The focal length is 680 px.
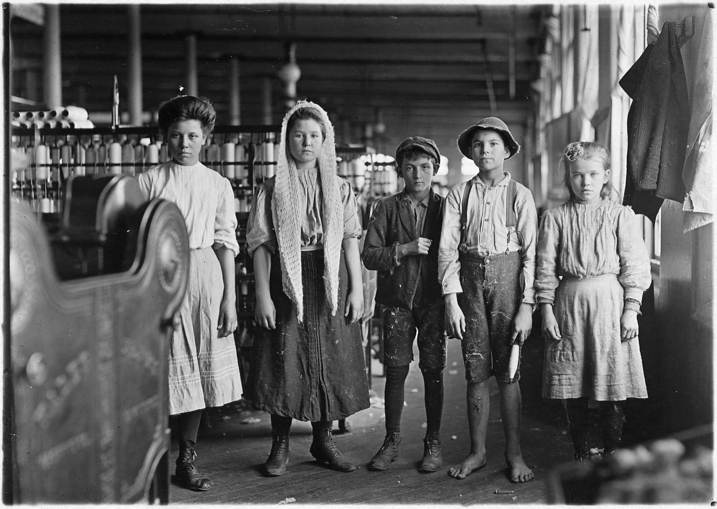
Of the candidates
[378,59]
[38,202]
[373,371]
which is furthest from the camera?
[378,59]

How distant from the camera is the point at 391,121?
16453 mm

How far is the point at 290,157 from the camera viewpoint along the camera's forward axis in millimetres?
2834

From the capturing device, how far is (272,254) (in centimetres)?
285

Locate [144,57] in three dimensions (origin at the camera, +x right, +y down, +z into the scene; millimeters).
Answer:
(-2977, -2729, 9492)

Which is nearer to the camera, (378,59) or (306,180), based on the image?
(306,180)

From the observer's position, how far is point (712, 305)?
2527 millimetres

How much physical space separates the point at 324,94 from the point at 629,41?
9.99m

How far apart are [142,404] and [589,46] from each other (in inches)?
172

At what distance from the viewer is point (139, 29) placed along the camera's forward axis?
4797mm

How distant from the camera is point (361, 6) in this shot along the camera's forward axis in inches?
146

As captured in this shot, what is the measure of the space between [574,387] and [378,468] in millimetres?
865

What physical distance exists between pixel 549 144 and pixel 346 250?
6514 millimetres

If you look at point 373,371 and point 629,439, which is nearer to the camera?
point 629,439

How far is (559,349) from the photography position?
106 inches

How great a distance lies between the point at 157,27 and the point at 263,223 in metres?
5.95

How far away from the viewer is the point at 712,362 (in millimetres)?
2557

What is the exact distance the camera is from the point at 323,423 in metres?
2.93

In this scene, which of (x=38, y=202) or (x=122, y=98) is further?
(x=122, y=98)

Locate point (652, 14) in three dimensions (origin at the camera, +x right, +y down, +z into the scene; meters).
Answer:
(1.25, -1.02, 2.90)

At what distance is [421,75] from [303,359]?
908 cm

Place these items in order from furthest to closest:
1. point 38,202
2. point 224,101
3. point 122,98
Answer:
1. point 224,101
2. point 122,98
3. point 38,202

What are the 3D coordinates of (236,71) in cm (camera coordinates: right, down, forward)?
(-177, -267, 995)
